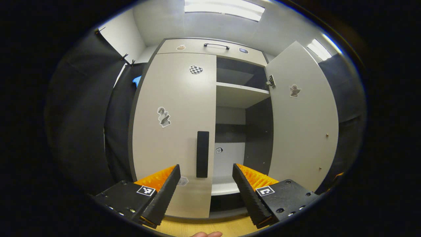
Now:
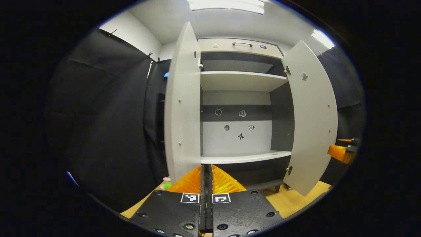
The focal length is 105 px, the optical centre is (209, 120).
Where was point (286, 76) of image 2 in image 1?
[268, 89]
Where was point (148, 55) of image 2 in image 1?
[123, 56]
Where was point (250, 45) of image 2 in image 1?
[227, 48]
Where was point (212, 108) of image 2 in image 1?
hidden
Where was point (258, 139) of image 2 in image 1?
[225, 164]
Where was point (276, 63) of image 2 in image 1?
[258, 73]
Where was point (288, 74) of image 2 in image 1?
[271, 86]
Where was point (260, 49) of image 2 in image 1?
[240, 54]
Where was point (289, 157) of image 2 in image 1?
hidden
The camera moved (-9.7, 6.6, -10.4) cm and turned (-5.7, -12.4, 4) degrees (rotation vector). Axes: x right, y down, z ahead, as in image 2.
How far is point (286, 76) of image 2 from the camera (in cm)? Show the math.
In image 1: (268, 89)
Lens distortion: too large to triangulate
Depth ~ 38.7 cm
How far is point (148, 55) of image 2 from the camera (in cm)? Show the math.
In image 1: (123, 56)
Lens distortion: too large to triangulate
Depth ~ 73.4 cm
